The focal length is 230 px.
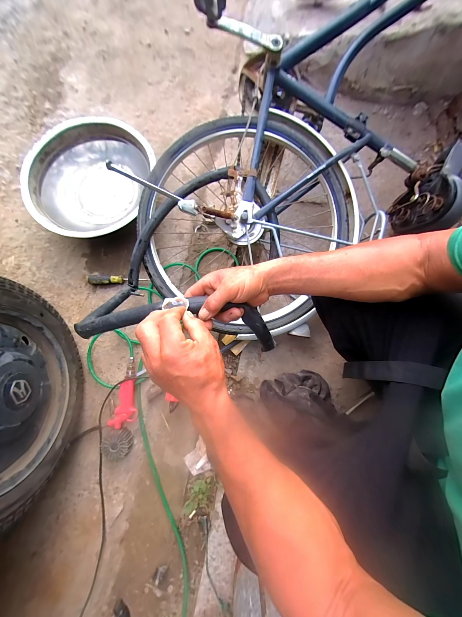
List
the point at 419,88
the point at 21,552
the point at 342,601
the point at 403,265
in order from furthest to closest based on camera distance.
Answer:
the point at 419,88, the point at 21,552, the point at 403,265, the point at 342,601

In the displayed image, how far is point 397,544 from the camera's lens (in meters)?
0.268

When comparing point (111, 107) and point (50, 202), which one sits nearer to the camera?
point (50, 202)

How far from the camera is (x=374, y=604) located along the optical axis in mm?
191

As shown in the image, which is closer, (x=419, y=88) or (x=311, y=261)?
(x=311, y=261)

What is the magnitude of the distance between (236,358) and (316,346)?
0.236 meters

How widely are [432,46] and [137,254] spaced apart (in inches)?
43.42

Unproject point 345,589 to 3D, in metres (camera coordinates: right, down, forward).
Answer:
(0.104, 0.256, 0.207)

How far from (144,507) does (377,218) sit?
973 mm

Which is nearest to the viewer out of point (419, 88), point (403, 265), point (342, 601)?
point (342, 601)

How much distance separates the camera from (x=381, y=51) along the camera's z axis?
2.417 feet

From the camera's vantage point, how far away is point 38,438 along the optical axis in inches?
19.16

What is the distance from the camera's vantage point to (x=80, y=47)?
2.859 ft

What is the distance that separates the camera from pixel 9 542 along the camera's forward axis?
0.550 metres

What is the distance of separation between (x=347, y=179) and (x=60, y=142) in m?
0.854

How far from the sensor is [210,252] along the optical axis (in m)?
0.720

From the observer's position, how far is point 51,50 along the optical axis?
872mm

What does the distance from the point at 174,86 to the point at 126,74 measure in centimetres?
17.4

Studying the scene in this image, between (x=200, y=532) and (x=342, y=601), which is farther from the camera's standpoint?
(x=200, y=532)

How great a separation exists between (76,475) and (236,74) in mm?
1404

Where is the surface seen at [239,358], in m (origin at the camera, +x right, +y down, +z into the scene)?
(0.025, 0.148, 0.675)

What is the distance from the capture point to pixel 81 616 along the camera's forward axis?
54.8cm

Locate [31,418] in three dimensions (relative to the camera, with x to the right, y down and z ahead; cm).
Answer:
(-38.9, 21.5, 44.2)
